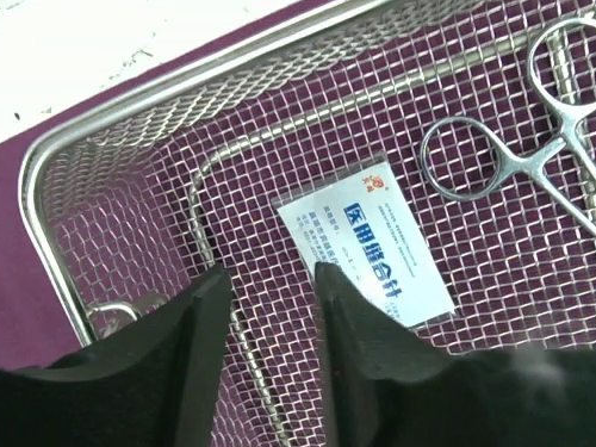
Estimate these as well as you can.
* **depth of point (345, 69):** 17.1 centimetres
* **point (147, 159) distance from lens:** 19.4 centimetres
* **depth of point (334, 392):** 10.9 centimetres
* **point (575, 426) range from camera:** 3.1 centimetres
